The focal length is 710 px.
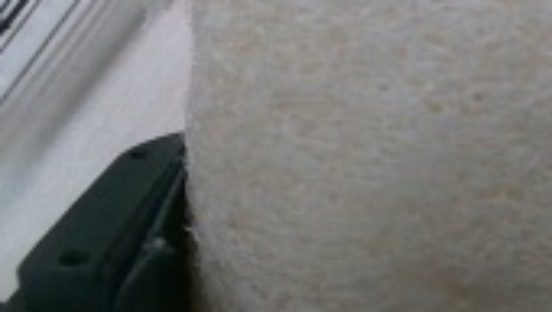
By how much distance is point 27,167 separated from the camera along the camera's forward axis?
19.8 centimetres

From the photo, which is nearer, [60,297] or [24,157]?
[60,297]

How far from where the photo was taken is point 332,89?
0.071m

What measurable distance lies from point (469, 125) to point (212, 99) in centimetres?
2.7

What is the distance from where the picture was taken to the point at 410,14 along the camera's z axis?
67 millimetres

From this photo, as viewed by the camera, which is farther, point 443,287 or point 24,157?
point 24,157

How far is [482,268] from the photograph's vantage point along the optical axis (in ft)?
0.231

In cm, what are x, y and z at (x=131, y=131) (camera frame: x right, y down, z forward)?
(-3.9, -0.7, 20.0)

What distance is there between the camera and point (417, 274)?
7.1cm

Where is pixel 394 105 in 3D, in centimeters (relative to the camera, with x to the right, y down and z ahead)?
(1.2, -0.5, 6.9)

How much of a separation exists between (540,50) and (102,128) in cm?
15.1

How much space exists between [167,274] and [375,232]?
0.024m

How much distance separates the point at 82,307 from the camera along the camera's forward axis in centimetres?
6.8

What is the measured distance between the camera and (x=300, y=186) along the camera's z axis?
2.87 inches

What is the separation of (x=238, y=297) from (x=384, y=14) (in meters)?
0.034

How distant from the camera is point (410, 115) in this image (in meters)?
0.069

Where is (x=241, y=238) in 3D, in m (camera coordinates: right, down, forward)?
(-0.003, 0.009, 0.076)

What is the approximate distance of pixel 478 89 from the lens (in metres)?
0.067

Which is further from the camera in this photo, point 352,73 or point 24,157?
point 24,157

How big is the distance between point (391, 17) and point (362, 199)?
1.8 cm
